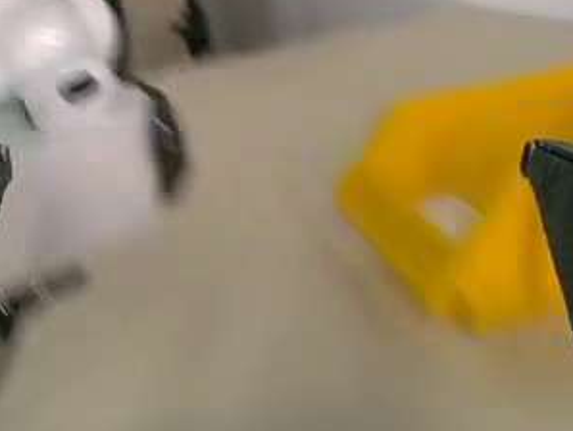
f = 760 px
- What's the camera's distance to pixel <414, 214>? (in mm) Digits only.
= 382
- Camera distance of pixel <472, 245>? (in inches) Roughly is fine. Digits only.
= 14
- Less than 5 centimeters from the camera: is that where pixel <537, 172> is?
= No.
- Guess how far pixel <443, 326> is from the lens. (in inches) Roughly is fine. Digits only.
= 16
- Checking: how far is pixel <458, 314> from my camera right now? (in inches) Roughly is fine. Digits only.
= 16
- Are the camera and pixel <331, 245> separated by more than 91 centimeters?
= No.
